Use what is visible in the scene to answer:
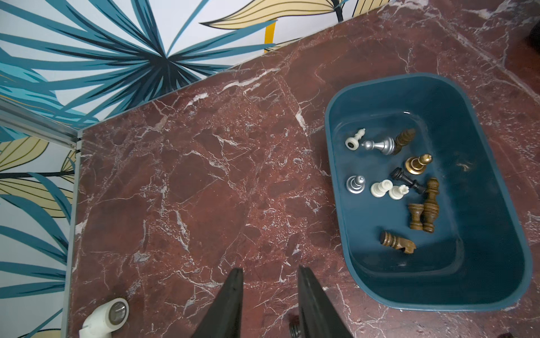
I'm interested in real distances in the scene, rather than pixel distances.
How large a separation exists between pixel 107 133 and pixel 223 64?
288mm

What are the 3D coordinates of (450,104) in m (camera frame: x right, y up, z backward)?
(0.228, 0.075, -0.238)

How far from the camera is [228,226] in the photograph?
11.92 inches

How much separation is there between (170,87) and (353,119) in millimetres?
388

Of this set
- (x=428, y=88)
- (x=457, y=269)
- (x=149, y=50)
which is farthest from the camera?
(x=149, y=50)

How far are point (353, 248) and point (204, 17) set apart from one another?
41.5 cm

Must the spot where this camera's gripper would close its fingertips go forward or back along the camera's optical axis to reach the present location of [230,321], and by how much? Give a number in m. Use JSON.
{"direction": "back", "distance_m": 0.029}

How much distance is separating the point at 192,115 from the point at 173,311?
316 mm

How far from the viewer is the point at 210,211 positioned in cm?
31.6

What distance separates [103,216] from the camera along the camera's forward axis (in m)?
0.355

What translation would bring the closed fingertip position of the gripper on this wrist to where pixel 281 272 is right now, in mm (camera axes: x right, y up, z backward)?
(17, -90, -175)

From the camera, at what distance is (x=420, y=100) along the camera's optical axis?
26.8 centimetres

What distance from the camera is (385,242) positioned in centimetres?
24.2

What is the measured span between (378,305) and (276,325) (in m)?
0.134

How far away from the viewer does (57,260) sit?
1.264 ft

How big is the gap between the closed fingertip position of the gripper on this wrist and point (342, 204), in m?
0.208

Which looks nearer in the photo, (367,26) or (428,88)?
(428,88)

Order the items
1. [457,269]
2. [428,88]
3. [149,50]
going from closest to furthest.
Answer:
[457,269], [428,88], [149,50]

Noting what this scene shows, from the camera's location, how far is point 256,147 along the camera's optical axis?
33.1 centimetres

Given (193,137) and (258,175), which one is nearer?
(258,175)

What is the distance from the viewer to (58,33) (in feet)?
0.950

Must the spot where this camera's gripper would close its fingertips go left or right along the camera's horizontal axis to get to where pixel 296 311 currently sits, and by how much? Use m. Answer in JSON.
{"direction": "right", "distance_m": 0.036}

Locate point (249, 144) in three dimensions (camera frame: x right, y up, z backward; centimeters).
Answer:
(-3.5, 3.9, -33.5)

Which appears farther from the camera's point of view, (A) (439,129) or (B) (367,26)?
(B) (367,26)

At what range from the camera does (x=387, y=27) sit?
1.133 ft

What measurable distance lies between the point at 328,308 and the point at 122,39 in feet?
1.464

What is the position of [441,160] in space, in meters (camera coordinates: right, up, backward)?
(0.237, 0.010, -0.260)
